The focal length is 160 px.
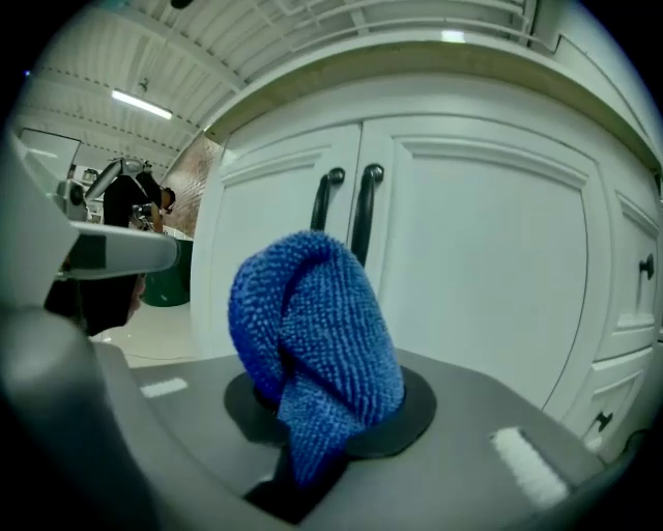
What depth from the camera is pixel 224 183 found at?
22.9cm

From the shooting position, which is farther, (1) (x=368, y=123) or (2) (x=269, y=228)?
(2) (x=269, y=228)

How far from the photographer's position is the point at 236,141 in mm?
229

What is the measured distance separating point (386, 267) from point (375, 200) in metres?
0.055

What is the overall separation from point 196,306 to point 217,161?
0.311 m

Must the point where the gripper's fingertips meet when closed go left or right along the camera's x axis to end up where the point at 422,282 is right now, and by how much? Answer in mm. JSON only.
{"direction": "right", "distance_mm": 73}

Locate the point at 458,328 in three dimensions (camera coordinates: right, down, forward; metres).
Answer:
(0.094, 0.049, 0.095)

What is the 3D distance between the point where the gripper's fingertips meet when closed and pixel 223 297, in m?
0.202

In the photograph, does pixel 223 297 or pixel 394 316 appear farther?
pixel 223 297

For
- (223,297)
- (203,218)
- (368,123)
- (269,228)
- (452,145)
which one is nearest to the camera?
(452,145)

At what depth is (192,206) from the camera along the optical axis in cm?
139.8

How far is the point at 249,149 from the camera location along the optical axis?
8.08 inches

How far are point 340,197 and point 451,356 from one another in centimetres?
16.5

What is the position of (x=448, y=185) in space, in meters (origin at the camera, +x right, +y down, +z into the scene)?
(0.092, -0.063, 0.102)

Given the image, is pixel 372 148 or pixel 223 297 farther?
pixel 223 297

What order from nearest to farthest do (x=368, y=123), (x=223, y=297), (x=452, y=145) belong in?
1. (x=452, y=145)
2. (x=368, y=123)
3. (x=223, y=297)

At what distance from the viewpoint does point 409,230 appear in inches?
4.47

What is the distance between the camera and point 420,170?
0.111 meters

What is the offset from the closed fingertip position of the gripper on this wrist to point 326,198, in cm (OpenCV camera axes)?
(0.1, -10.6, 1.5)

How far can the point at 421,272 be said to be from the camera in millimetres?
109

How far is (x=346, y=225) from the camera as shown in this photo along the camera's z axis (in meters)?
0.133

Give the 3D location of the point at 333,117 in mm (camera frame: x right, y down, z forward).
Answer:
(-1, -171, 144)

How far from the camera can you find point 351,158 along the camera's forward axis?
0.447 ft

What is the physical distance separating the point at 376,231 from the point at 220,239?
0.247m

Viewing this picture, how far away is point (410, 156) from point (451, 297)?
0.122 m

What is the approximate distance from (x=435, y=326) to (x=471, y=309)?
31mm
